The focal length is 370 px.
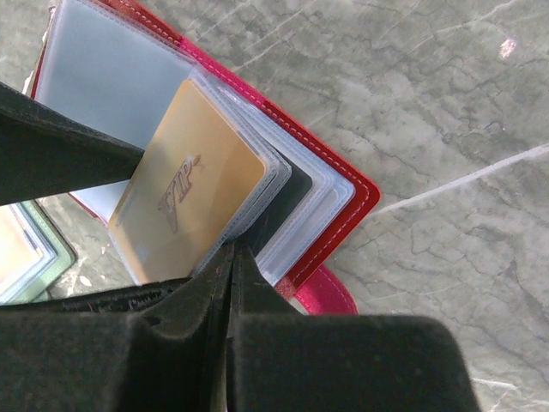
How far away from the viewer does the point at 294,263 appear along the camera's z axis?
155 millimetres

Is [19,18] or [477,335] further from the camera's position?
[19,18]

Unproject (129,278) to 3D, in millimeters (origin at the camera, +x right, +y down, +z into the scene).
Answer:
(-81, 40, 201)

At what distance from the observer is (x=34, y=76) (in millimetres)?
182

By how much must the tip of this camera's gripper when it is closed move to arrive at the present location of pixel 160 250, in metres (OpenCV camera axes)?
(-0.032, 0.001, 0.007)

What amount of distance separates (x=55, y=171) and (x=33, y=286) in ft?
0.405

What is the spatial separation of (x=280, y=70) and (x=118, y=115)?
72 mm

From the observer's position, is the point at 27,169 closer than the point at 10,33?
Yes

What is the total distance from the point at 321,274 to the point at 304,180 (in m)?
0.044

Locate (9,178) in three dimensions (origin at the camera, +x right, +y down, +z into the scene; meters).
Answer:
(-0.098, -0.010, 0.131)

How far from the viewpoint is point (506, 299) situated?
0.141m

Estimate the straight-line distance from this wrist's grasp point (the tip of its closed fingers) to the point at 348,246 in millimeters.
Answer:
47

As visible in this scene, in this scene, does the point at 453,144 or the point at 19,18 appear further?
the point at 19,18

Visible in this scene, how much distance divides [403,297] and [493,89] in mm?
82

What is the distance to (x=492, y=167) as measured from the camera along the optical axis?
0.428 ft

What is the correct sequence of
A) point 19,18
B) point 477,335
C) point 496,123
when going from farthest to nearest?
point 19,18 > point 477,335 > point 496,123

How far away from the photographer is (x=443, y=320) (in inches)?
5.95

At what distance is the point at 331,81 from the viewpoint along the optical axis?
138mm

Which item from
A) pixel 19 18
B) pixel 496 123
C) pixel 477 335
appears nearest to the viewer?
pixel 496 123

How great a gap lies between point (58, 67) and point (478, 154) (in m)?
0.164

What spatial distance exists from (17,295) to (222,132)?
193mm

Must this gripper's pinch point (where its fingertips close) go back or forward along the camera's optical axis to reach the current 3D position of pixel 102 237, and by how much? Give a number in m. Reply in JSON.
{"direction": "forward", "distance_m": 0.049}

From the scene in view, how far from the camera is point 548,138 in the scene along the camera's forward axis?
4.85 inches

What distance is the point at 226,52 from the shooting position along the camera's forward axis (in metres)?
0.147

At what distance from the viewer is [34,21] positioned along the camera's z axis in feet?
0.564

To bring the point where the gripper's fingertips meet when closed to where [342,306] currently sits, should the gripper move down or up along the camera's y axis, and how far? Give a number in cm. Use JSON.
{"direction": "down", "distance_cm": 2.5}

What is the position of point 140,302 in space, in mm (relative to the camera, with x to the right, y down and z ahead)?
(-42, 30, 113)
